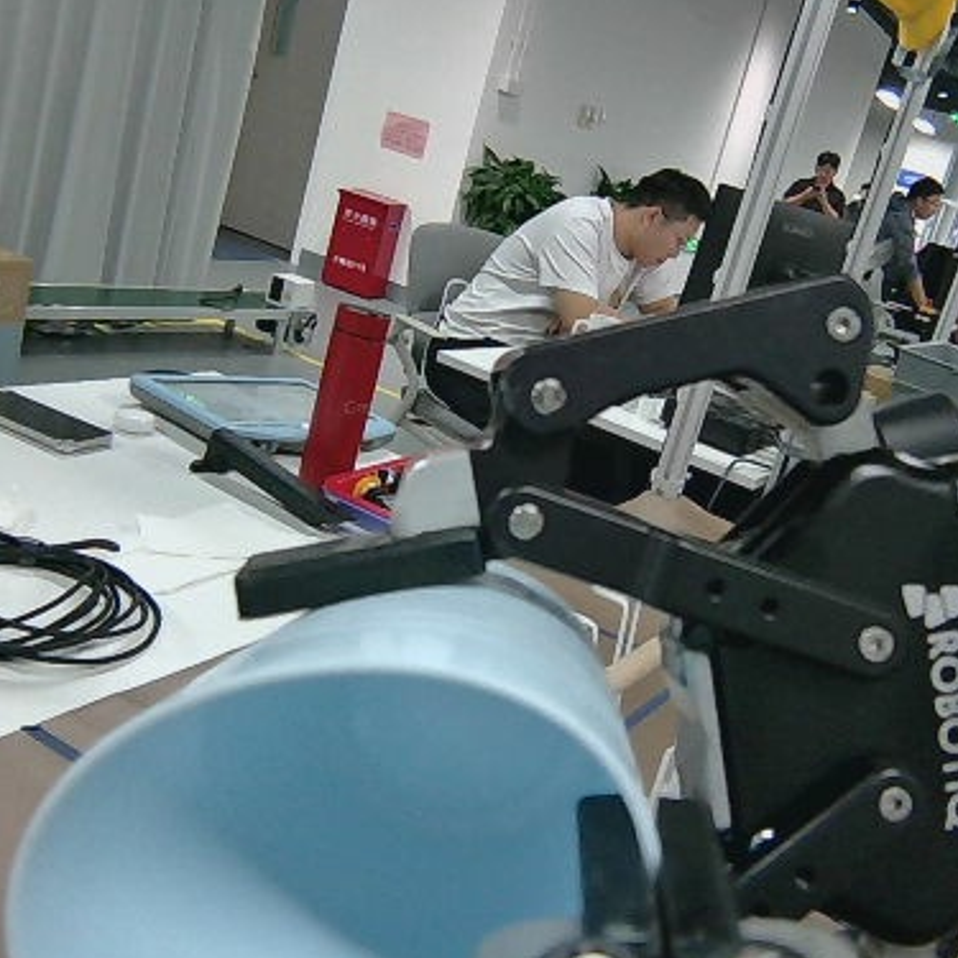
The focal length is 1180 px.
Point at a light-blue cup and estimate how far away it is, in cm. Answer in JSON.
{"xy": [351, 803], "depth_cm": 19.1}
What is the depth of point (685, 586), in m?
0.177
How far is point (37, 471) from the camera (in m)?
1.213
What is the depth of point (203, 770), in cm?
17.2
